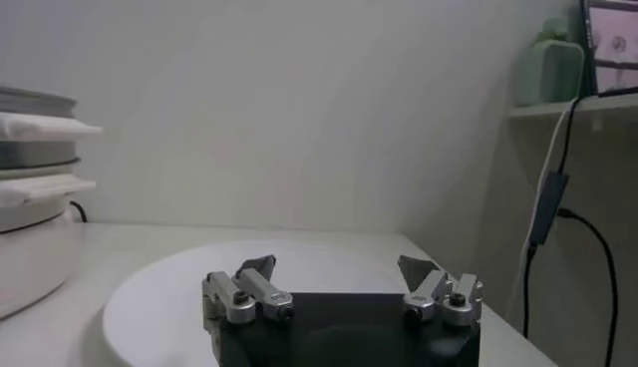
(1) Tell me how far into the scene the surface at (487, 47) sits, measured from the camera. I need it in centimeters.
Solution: 67.1 cm
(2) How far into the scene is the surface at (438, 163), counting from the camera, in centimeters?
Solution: 70.5 cm
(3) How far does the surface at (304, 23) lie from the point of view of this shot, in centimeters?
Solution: 62.0 cm
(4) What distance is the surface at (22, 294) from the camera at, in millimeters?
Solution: 328 mm
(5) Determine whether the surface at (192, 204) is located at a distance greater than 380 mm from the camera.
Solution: Yes
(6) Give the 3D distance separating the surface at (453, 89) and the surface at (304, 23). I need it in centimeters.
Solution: 33.1 cm
